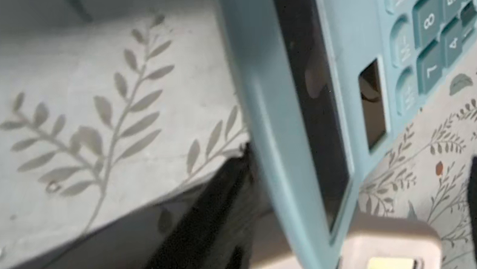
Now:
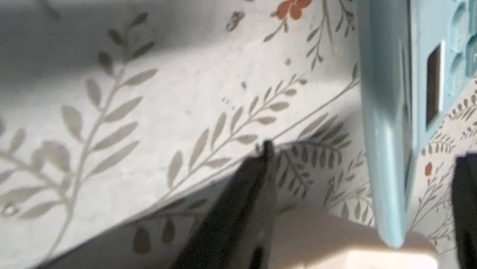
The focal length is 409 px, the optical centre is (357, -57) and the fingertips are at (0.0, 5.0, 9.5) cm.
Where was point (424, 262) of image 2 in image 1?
[428, 248]
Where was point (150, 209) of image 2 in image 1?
[172, 193]
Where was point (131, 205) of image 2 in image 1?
[156, 188]
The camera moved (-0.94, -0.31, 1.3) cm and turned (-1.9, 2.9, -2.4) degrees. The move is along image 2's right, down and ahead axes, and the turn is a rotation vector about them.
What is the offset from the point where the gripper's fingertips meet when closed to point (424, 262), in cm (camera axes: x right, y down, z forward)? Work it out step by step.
Same point in image 1: (428, 248)
Lens distortion: small
Without the rotation = (428, 248) rotated by (1.9, -2.9, 2.4) degrees = (393, 228)
Shift in y = 228 - 262 = -34 px
Pixels from centre = 228 - (-57) = 285 px
Depth = (focal length · move down - pixels from centre · move ahead) / shift = (409 · (-0.31) - 285 · 1.3) / (-34) = (-126.79 - 370.5) / (-34) = -497.29 / (-34) = 14.6 cm
Right of the camera ≈ 2.4 cm
Down from the camera ≈ 10.6 cm
Offset = (right, down, depth) - fingertips = (2.4, 10.6, 14.6) - (0.0, 5.0, 9.5) = (2.4, 5.6, 5.1) cm
If I closed now, would that point be between the fingertips? no
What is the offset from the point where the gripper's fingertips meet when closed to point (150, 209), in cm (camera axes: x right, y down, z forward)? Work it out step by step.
Same point in image 1: (172, 193)
Lens distortion: small
Without the rotation = (172, 193) rotated by (1.9, -2.9, 2.4) degrees = (140, 172)
Shift in y = 172 - 209 = -37 px
Pixels from centre = 172 - (-57) = 229 px
Depth = (focal length · move down - pixels from centre · move ahead) / shift = (409 · (-0.31) - 229 · 1.3) / (-37) = (-126.79 - 297.7) / (-37) = -424.49 / (-37) = 11.5 cm
Right of the camera ≈ -5.9 cm
Down from the camera ≈ 7.0 cm
Offset = (right, down, depth) - fingertips = (-5.9, 7.0, 11.5) - (0.0, 5.0, 9.5) = (-5.9, 2.0, 2.0) cm
If I closed now, would that point be between the fingertips? no
